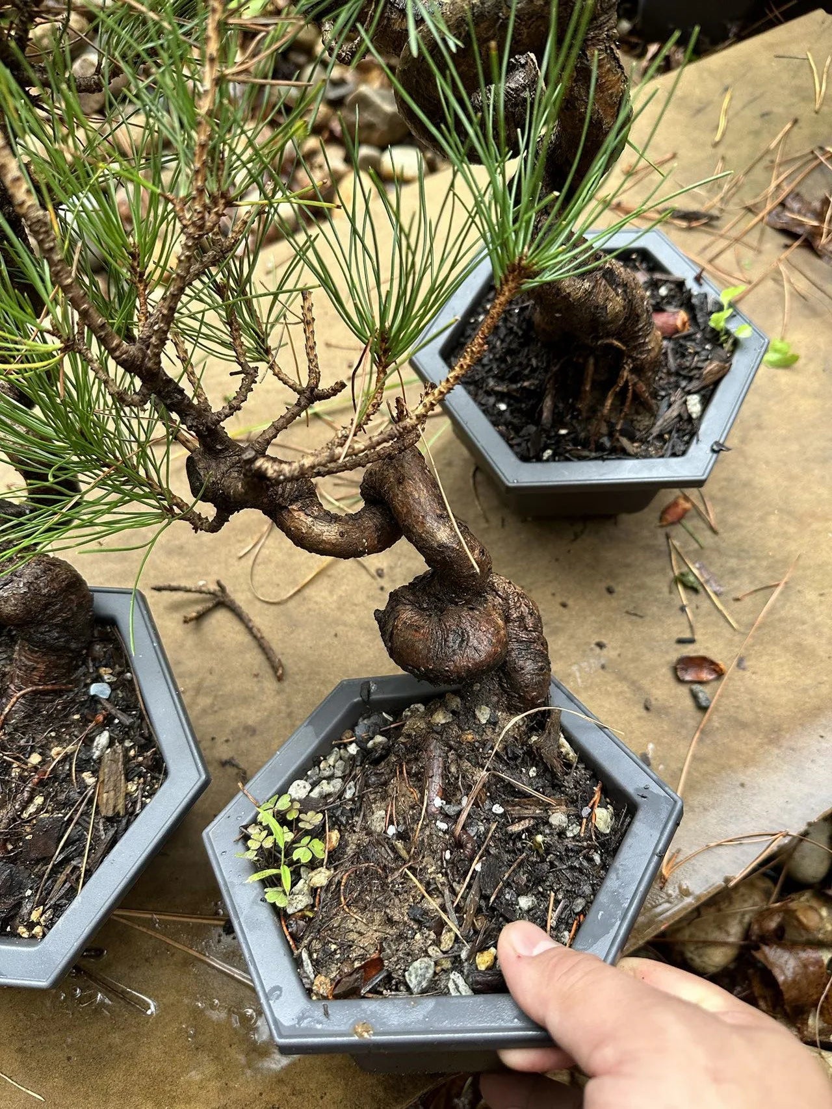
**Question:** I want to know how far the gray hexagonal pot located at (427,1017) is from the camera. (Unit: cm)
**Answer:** Approx. 32.7cm.

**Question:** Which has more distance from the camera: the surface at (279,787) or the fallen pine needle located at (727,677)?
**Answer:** The fallen pine needle located at (727,677).

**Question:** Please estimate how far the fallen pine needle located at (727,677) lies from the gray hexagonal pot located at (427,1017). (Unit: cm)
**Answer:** Approx. 20.8cm.

